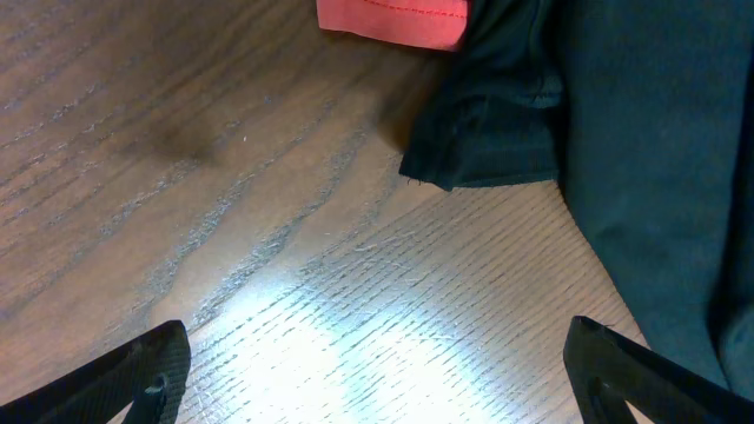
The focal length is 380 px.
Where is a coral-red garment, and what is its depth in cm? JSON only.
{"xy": [412, 22], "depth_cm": 14.0}
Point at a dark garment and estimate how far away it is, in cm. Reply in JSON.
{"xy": [653, 68], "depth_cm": 14.5}
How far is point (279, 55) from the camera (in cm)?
14.7
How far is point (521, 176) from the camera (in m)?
0.166
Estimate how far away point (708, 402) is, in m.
0.057
